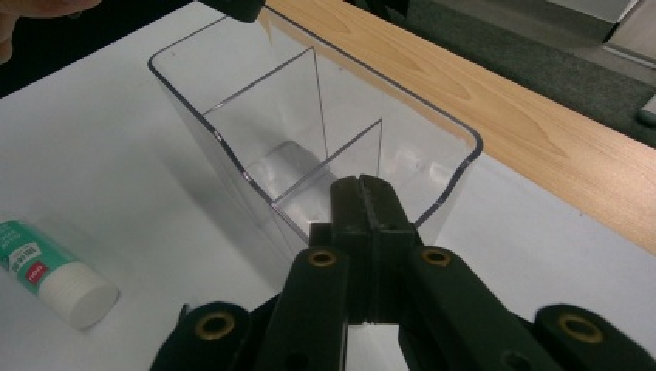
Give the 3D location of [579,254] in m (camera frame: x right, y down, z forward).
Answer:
(0.139, 0.038, 0.184)

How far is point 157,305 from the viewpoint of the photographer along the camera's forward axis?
18.7 centimetres

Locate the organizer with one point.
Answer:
[310,115]

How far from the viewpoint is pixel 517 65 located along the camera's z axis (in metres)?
1.188

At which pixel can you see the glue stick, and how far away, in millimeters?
(47, 271), 176 millimeters

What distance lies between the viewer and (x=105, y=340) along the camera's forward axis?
0.587ft

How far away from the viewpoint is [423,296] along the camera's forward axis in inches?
2.54

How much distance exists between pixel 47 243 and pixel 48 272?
0.024 m

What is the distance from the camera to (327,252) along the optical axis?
73 millimetres

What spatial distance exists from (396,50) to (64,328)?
32.8 centimetres

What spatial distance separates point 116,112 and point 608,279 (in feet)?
1.166

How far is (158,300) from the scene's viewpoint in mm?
188

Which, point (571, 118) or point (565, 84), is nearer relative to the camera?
point (571, 118)

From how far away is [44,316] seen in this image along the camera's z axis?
18.8cm

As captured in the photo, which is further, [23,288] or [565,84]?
[565,84]

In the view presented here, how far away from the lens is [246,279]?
0.191 m

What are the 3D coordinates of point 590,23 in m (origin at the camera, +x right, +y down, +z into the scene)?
(0.969, -0.594, 1.231)

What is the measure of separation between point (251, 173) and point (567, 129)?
24.0 centimetres

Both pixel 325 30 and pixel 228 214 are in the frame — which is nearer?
pixel 228 214
